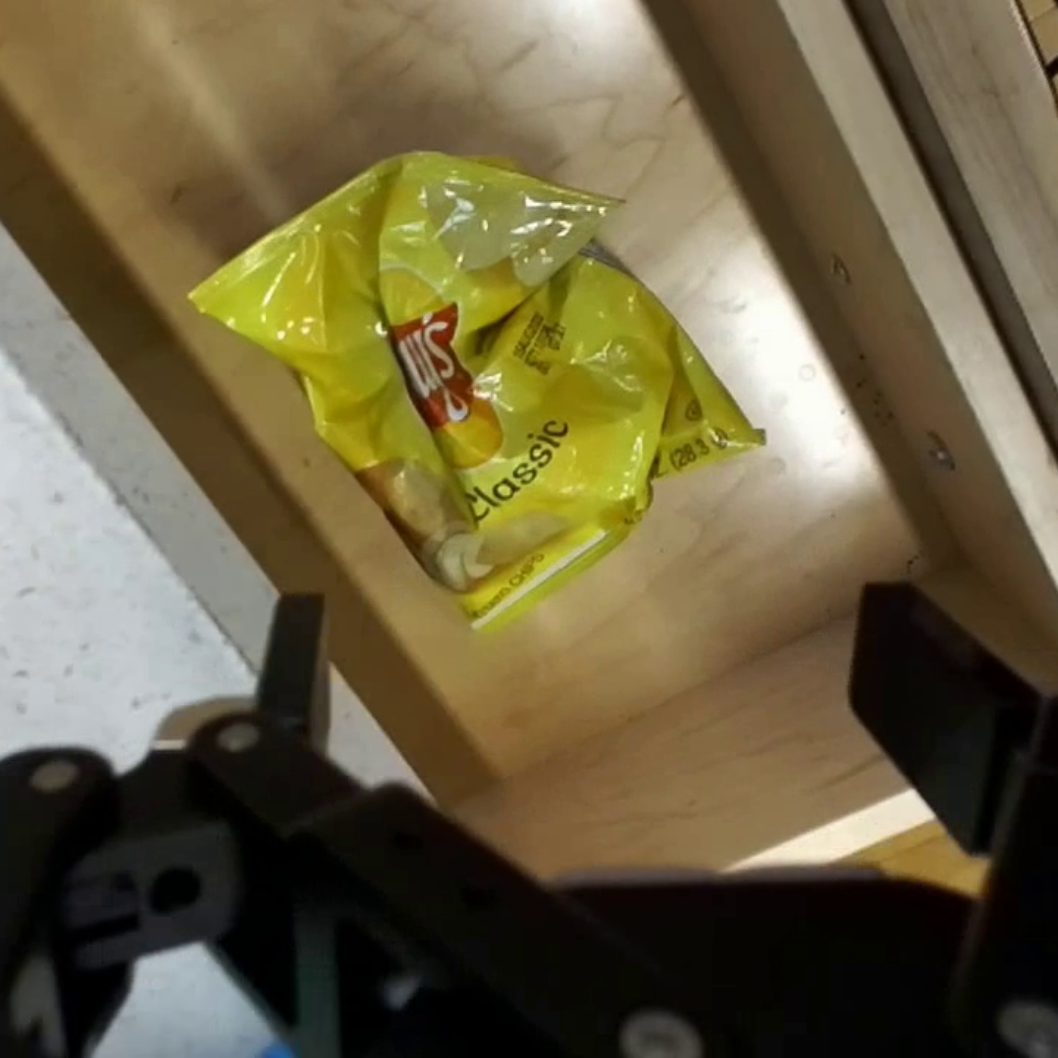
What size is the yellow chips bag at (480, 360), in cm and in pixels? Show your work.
Actual size ~ 13.0 cm
Edge pixels: (354, 180), (610, 545)
Size in the image = sqrt((610 - 354)**2 + (545 - 180)**2) = 446 px
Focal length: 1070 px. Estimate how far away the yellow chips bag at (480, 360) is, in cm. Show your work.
Distance = focal length * actual size / size in the image = 1070 * 13.0 / 446 = 31.2 cm
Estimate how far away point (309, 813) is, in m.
0.10
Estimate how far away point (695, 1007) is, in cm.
7.1
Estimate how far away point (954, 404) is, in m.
0.26
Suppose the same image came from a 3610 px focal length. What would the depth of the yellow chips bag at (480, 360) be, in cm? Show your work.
Distance = focal length * actual size / size in the image = 3610 * 13.0 / 446 = 105.2 cm
